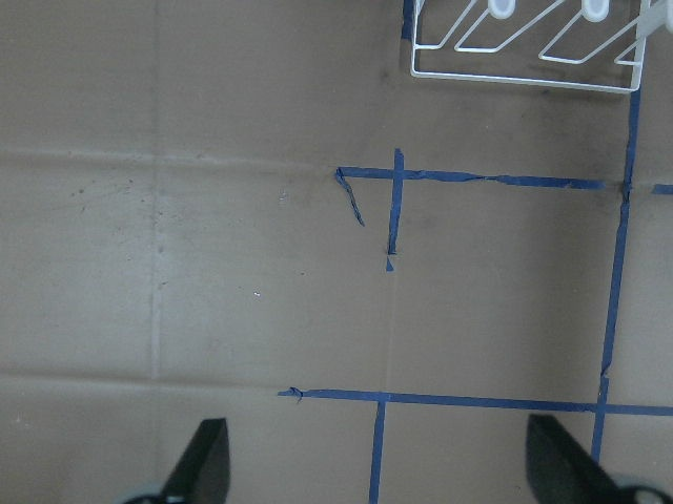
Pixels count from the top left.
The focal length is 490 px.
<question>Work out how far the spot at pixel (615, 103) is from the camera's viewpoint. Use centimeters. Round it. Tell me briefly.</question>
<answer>About 50 cm.</answer>
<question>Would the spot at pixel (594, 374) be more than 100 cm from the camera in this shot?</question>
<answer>No.</answer>
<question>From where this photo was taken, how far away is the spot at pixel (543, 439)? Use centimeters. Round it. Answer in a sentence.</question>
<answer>The depth is 13 cm.</answer>
